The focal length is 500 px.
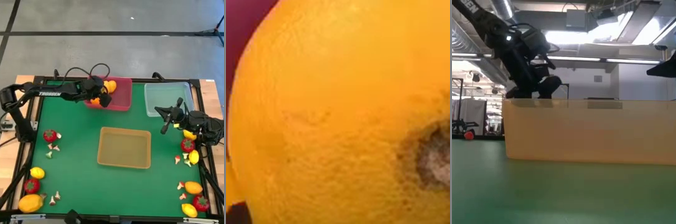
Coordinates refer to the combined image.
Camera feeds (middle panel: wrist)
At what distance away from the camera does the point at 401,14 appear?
8.5 cm

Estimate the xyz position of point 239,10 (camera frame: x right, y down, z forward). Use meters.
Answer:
(-0.037, -0.038, 0.194)

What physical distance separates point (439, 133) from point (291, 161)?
0.025 m

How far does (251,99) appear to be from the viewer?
9.1 centimetres

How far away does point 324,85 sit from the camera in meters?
0.083

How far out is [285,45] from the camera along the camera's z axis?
89 mm

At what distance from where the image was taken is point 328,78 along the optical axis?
0.272ft

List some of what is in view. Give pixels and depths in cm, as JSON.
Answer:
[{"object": "yellow-orange lemon", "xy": [393, 161], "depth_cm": 8.0}]

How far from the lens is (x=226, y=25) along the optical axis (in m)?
0.197

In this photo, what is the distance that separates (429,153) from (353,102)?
15mm

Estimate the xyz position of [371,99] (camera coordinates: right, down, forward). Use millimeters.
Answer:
(6, -2, 81)

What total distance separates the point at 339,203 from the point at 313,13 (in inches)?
1.30

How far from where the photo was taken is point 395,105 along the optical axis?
0.080 meters

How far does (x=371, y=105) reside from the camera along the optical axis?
8.1cm
